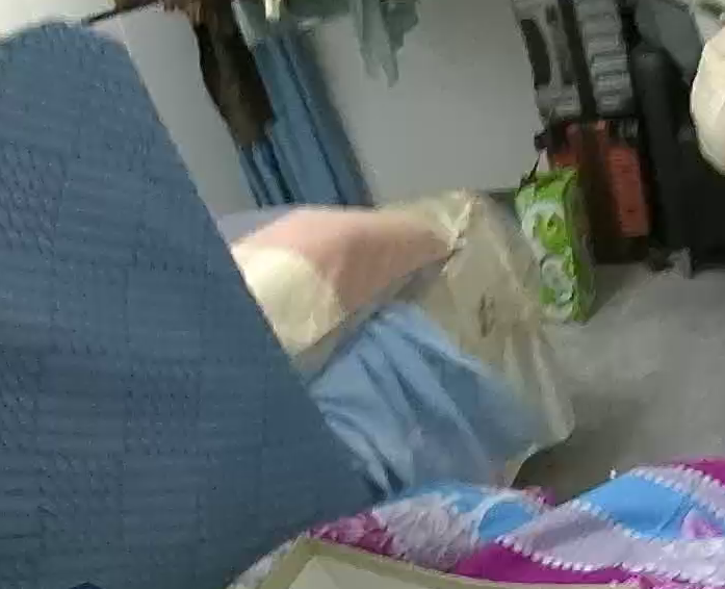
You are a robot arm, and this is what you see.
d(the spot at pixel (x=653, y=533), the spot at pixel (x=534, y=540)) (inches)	3.9
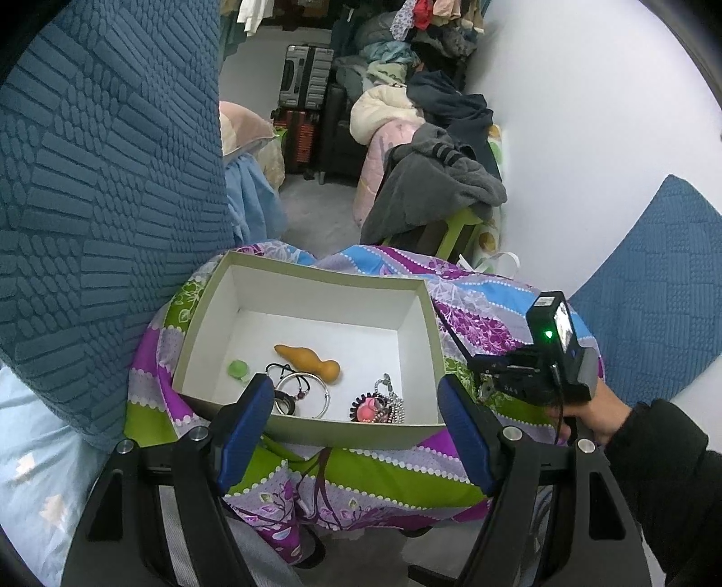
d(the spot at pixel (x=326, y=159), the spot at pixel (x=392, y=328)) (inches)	54.7
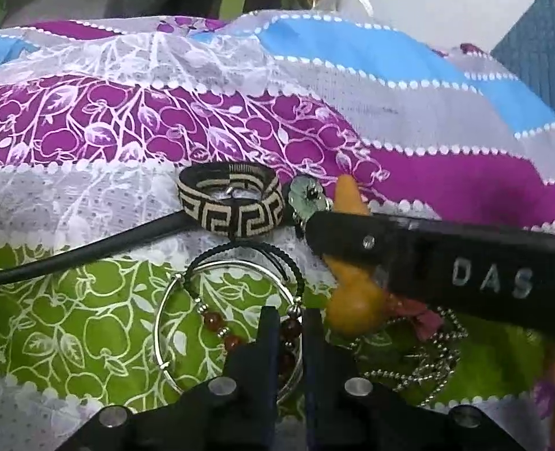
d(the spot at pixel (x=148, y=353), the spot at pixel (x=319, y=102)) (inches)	6.1
